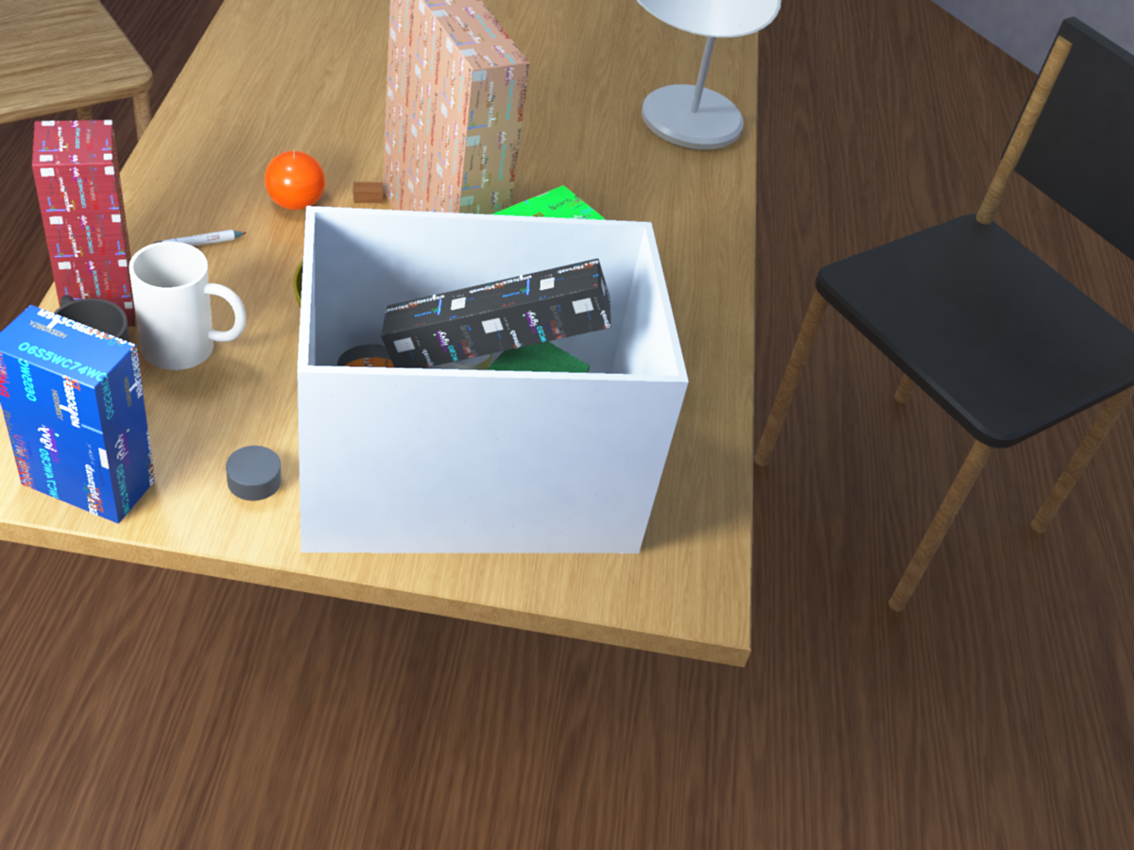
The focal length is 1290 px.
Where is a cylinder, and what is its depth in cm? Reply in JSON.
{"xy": [253, 472], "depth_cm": 114.6}
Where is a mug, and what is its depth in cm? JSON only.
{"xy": [178, 311], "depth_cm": 119.7}
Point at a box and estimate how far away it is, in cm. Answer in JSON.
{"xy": [497, 315], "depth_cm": 107.5}
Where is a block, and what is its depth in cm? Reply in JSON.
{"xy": [368, 192], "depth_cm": 145.5}
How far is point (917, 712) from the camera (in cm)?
213.0
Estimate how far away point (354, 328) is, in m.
1.197
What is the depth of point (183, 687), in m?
1.979
